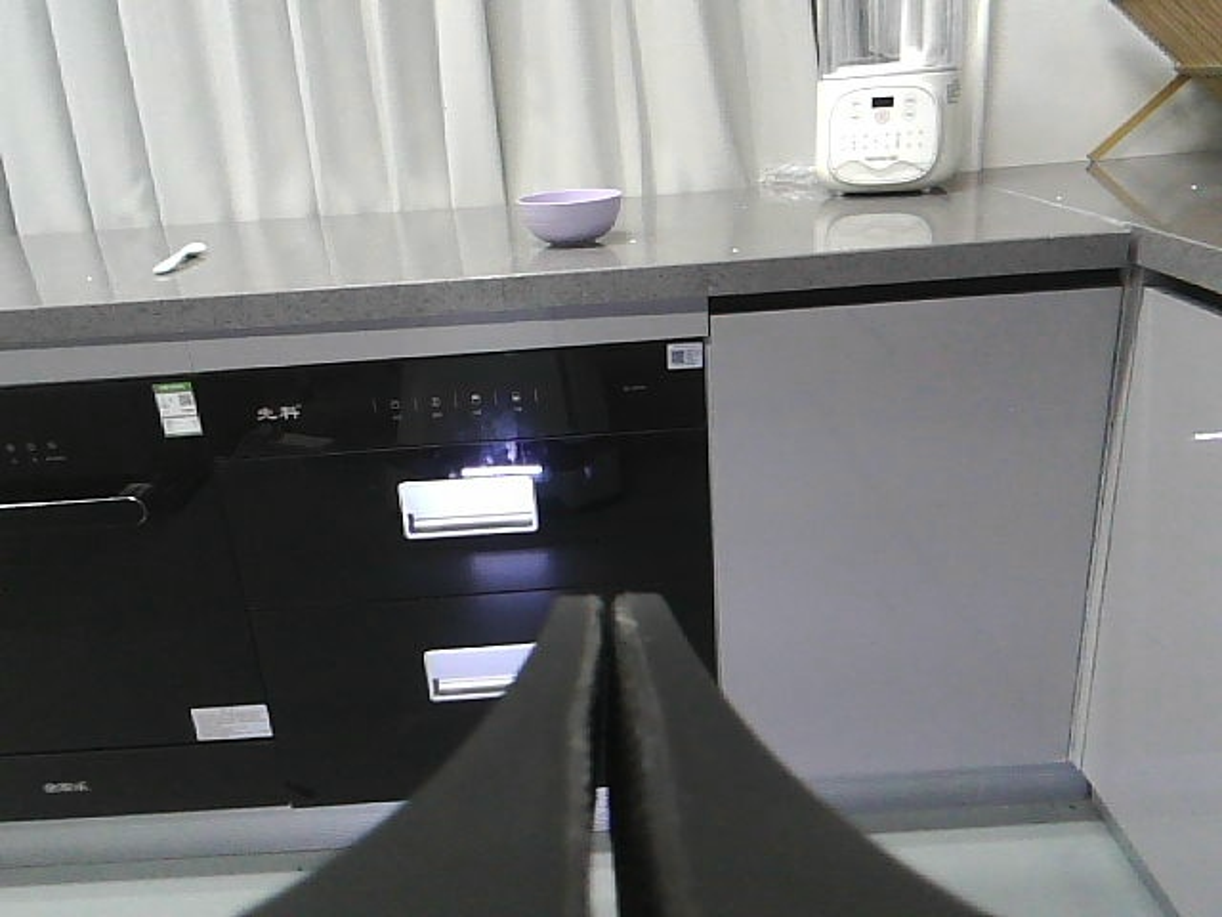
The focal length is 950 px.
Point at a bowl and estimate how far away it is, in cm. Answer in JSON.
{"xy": [579, 214], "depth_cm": 114.2}
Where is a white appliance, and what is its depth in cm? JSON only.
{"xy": [888, 52], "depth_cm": 140.1}
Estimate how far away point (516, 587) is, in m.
1.203
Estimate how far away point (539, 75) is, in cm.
160.0
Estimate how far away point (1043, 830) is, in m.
1.327
